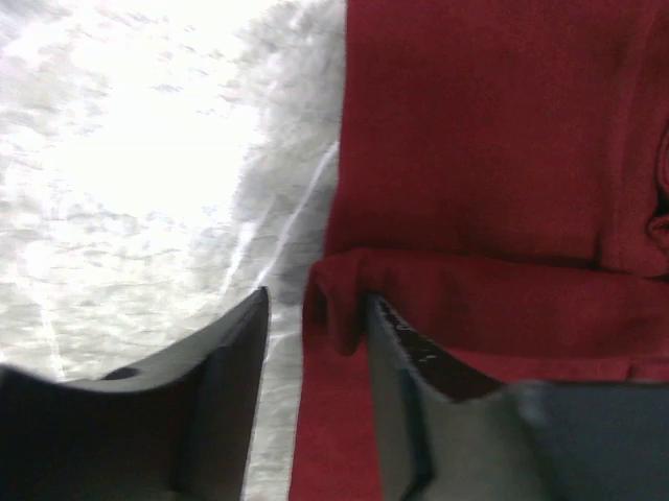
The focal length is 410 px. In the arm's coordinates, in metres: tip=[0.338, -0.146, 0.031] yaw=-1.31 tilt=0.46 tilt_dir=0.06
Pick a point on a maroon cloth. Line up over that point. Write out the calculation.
Maroon cloth: pixel (500, 208)
Spot straight below the gripper: (316, 295)
Gap right in the picture ≈ 0.069 m
Gap up in the picture ≈ 0.030 m
Picture right, in the arm's axes = (cos(yaw), sin(yaw)) = (cos(-1.31), sin(-1.31)) = (0.258, -0.966)
Picture up, in the arm's axes = (-sin(yaw), cos(yaw)) = (0.966, 0.258)
Move = gap right × picture right + gap up × picture up = 0.069 × (0.258, -0.966) + 0.030 × (0.966, 0.258) = (0.047, -0.059) m
Goal = tip + move = (0.338, -0.146) + (0.047, -0.059) = (0.385, -0.205) m
Length of the move = √(0.047² + (-0.059)²) = 0.075 m
Already lined up (within 0.02 m)? 0.075 ≥ 0.02, so no
